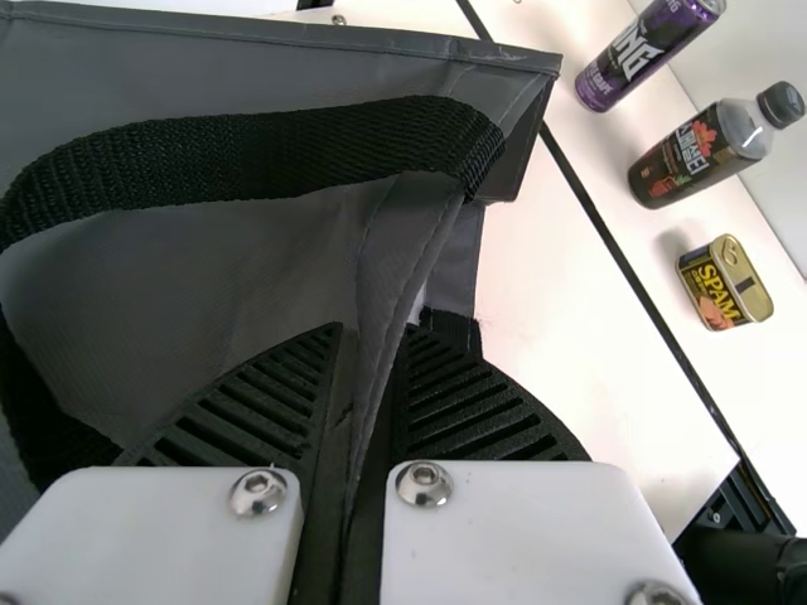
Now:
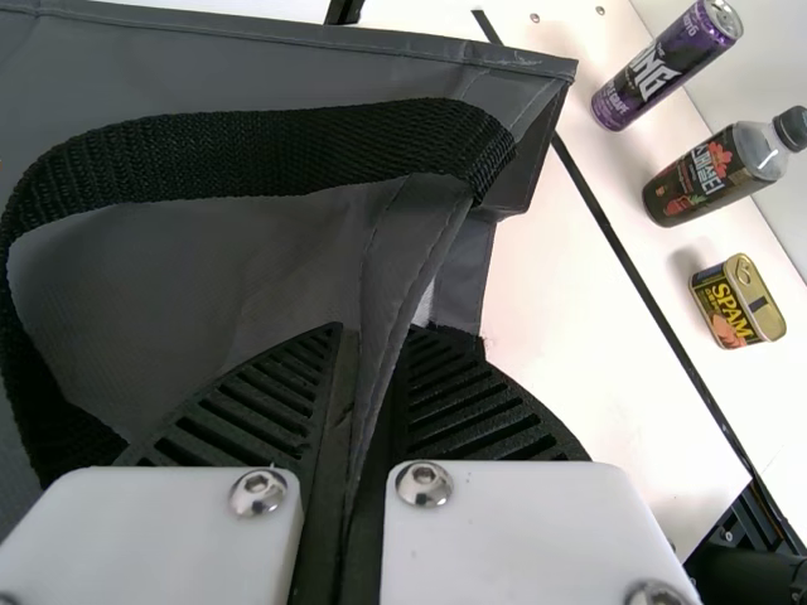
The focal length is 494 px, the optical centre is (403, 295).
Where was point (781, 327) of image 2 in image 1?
[768, 307]
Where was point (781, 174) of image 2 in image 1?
[766, 152]
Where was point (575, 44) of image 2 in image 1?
[558, 24]
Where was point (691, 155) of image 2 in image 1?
[676, 135]
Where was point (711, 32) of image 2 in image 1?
[693, 7]
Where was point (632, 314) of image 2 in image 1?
[618, 298]
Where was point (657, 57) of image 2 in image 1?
[640, 35]
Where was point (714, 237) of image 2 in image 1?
[700, 218]
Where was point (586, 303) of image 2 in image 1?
[572, 288]
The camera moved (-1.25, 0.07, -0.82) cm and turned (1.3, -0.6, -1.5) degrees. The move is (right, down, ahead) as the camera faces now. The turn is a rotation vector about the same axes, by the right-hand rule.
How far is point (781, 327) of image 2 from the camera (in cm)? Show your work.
Same point in image 1: (768, 307)
Lens distortion: small
Without the rotation = (768, 307) rotated by (-1.3, 0.6, 1.5) degrees = (776, 328)
Shift in x = 776 - 781 = -5 px, too small to triangulate
Depth ~ 52.6 cm
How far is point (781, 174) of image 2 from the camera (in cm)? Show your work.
Same point in image 1: (766, 152)
Lens distortion: small
Without the rotation = (766, 152) rotated by (-1.3, 0.6, 1.5) degrees = (775, 173)
Shift in x = 775 - 781 = -6 px, too small to triangulate
Depth ~ 46.6 cm
